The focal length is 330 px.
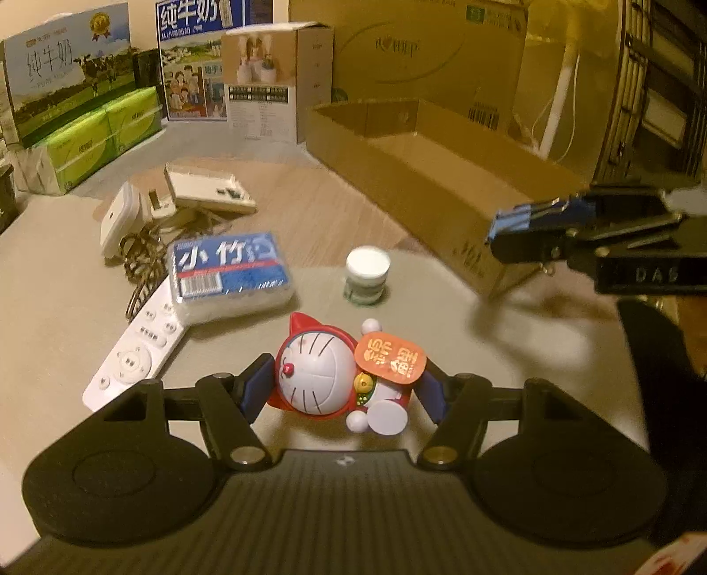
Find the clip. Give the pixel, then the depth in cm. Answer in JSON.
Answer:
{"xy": [530, 219], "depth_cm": 15.9}

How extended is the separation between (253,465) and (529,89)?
45.90 inches

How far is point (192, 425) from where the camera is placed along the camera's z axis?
0.17 m

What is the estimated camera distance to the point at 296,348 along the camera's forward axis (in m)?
0.13

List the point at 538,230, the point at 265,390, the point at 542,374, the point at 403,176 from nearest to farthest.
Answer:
the point at 265,390
the point at 538,230
the point at 542,374
the point at 403,176

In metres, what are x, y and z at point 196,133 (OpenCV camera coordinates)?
(-0.262, -0.260, 0.503)

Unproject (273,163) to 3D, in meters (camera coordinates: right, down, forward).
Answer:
(-0.094, -0.155, 0.412)

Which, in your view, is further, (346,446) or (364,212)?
(364,212)

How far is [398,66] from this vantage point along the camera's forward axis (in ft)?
1.48

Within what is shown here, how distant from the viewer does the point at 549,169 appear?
1.109 ft

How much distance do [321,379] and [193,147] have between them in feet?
1.57

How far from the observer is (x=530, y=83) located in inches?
31.20

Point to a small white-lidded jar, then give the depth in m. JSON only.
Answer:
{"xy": [367, 277], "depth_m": 0.225}

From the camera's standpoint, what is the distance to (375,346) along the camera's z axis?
0.14 meters

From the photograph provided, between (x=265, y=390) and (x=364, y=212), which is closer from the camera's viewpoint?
(x=265, y=390)

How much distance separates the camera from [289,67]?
1.246ft

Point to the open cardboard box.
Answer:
(442,177)

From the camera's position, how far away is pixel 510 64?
392 millimetres

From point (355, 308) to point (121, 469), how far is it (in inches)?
8.02

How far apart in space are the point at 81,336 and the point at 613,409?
42.7 cm

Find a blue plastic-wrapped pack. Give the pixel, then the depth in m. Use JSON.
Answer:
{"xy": [230, 274], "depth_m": 0.207}

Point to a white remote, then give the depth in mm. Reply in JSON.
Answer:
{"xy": [137, 350], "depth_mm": 186}
